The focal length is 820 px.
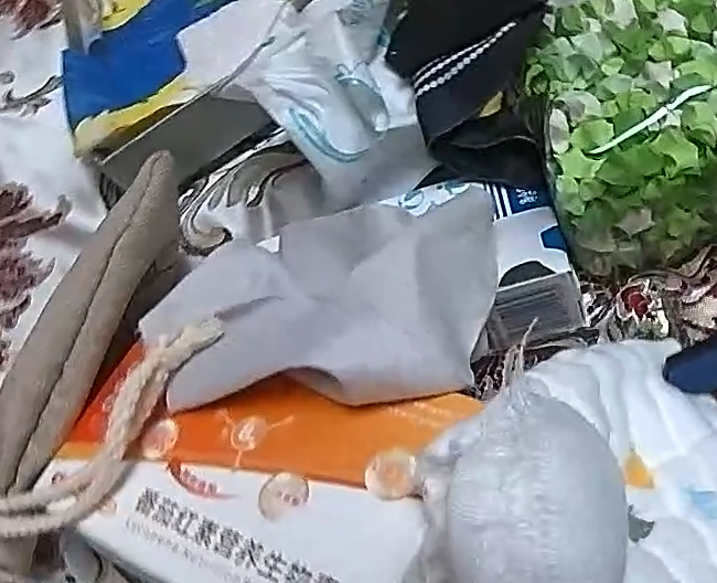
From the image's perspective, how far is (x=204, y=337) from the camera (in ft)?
0.753

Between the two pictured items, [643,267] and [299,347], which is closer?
[299,347]

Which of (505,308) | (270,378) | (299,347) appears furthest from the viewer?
(505,308)

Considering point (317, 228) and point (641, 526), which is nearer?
point (641, 526)

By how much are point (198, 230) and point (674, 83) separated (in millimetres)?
194

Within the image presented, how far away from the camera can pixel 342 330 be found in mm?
210

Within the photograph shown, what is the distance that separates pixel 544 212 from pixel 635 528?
4.34 inches

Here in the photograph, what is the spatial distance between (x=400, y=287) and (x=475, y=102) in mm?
76

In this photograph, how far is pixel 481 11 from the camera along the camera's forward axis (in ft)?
0.878

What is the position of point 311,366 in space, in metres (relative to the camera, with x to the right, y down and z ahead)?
(-0.012, 0.018, 0.204)

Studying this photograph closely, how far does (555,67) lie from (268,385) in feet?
0.470

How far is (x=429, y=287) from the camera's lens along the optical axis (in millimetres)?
231

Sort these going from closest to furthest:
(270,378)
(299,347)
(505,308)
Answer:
(299,347) < (270,378) < (505,308)

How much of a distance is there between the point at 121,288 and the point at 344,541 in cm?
11.2

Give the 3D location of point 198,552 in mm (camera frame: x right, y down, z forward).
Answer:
(-43, 64, 202)

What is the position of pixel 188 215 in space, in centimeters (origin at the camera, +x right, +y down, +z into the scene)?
(-7.4, -3.4, 35.1)

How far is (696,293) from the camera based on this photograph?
0.847 ft

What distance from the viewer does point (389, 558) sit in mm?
184

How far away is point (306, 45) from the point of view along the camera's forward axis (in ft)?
0.924

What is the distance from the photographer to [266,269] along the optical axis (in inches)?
9.52

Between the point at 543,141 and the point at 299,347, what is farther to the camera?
the point at 543,141

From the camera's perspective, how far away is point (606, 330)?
259mm

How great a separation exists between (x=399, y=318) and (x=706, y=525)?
9.8 cm
